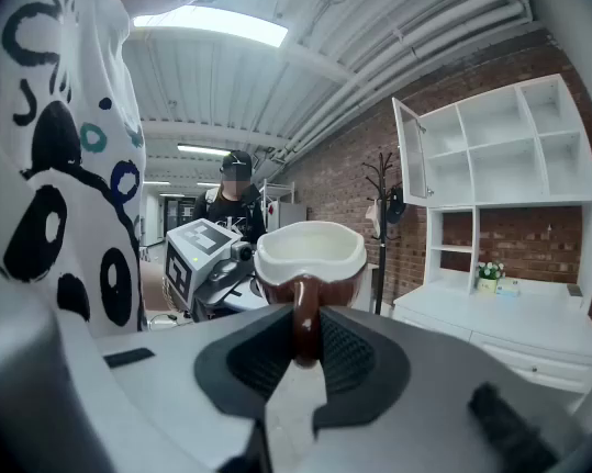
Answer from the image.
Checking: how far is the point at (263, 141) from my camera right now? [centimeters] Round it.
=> 314 cm.
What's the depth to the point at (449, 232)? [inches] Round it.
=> 38 in.
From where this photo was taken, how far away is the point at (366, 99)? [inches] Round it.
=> 56 in.
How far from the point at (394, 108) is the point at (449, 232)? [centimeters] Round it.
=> 97 cm.
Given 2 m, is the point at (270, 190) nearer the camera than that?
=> No.
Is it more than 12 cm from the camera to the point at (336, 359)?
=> No.
